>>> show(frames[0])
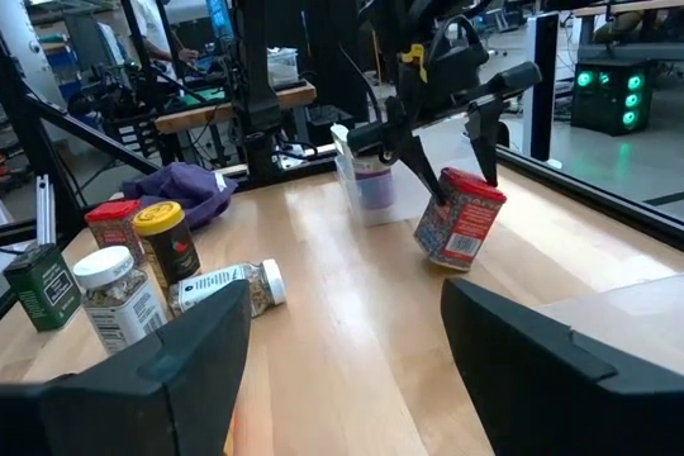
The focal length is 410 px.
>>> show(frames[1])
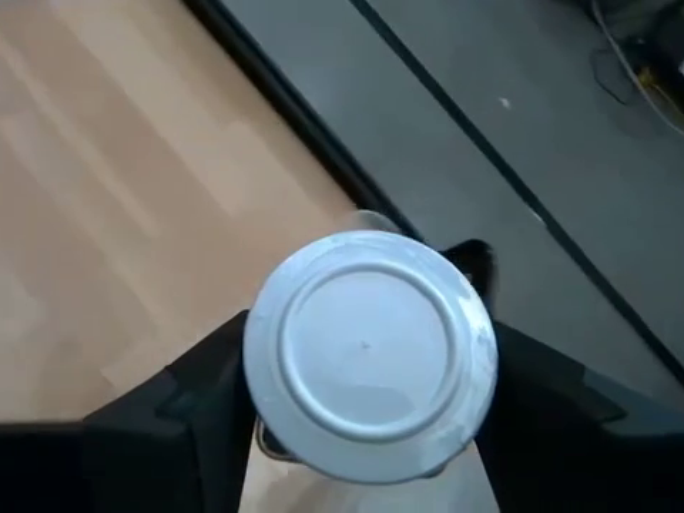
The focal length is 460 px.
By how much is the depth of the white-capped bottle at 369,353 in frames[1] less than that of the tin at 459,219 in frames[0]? 0.311 m
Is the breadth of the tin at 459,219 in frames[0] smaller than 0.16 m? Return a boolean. true
